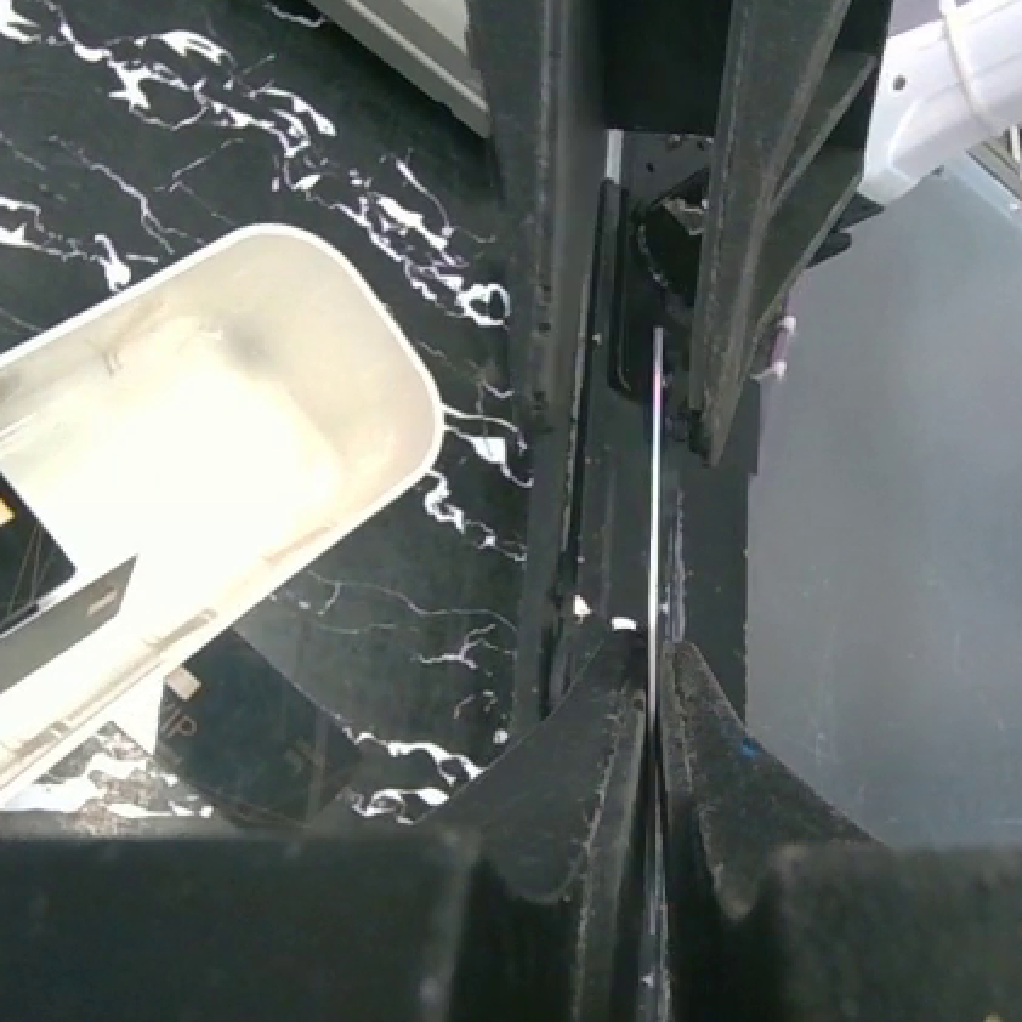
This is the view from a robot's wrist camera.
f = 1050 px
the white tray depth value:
41.2 cm
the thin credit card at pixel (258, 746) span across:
5.0 cm
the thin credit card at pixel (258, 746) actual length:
7.7 cm
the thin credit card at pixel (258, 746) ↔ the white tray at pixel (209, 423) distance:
12.8 cm
